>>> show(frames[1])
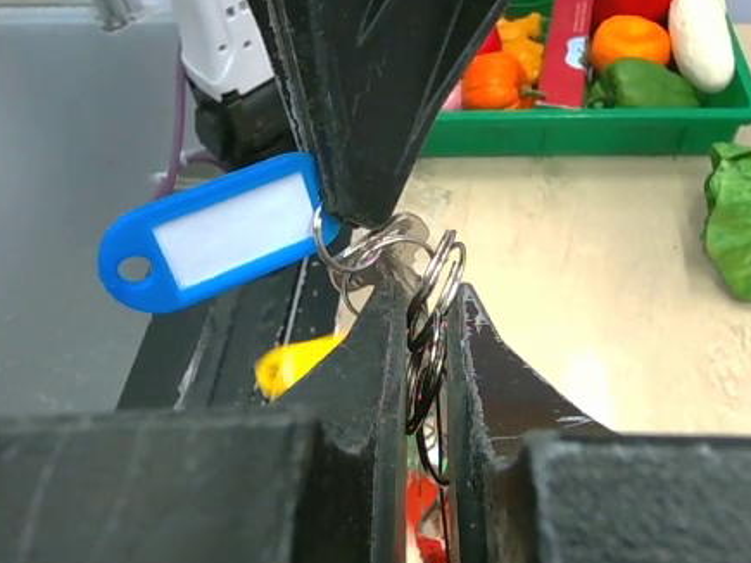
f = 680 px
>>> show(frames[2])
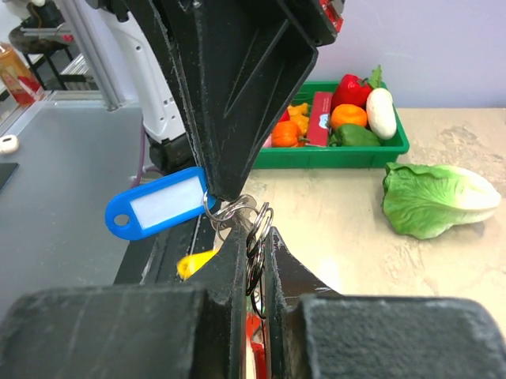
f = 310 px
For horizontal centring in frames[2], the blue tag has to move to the right.
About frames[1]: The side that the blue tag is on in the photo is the left.
